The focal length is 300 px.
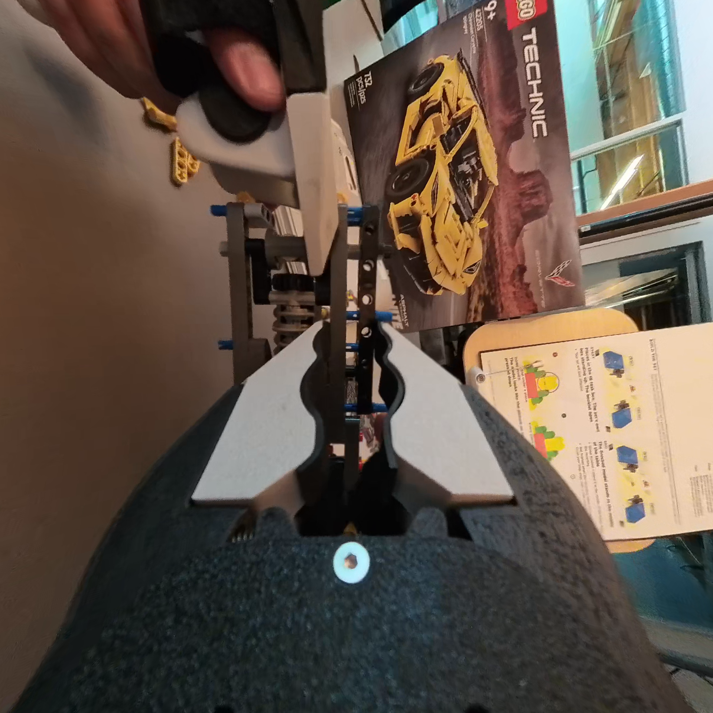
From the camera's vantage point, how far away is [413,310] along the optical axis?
452 millimetres

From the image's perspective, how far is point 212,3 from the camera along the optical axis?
9.3cm

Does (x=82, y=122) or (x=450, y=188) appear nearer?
(x=82, y=122)

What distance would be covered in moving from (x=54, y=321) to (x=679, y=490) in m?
0.676

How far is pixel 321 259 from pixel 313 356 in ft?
0.163

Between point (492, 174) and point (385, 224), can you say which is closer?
point (492, 174)

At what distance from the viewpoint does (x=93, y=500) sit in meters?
0.143

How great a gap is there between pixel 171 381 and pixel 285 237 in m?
0.112

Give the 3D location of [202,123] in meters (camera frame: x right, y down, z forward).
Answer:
(-0.059, -0.090, 0.115)

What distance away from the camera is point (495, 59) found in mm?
362

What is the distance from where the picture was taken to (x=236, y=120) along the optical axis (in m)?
0.113

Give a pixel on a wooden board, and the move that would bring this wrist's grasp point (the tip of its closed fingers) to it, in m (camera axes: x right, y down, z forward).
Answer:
(550, 332), offset (0.276, -0.019, 0.273)

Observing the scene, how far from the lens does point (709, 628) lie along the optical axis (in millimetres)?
2990

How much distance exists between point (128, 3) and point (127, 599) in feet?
0.589

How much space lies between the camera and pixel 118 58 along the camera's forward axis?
0.393 ft

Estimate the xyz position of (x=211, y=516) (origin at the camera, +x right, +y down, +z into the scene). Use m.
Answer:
(-0.029, 0.032, 0.060)

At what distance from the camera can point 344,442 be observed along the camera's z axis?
0.154m

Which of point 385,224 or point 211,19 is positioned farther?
point 385,224
